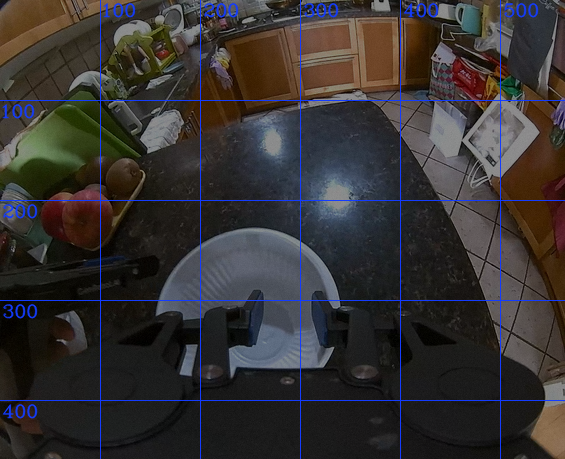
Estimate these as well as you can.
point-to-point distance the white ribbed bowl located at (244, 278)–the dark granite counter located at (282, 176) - 6.3 inches
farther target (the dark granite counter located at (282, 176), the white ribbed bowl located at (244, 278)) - The dark granite counter
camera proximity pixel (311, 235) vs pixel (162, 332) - Pixel (162, 332)
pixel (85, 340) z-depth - 8.5 inches
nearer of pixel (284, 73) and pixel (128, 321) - Pixel (128, 321)
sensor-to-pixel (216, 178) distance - 13.2 inches
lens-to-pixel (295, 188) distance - 11.7 inches
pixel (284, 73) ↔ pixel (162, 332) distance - 92.7 inches
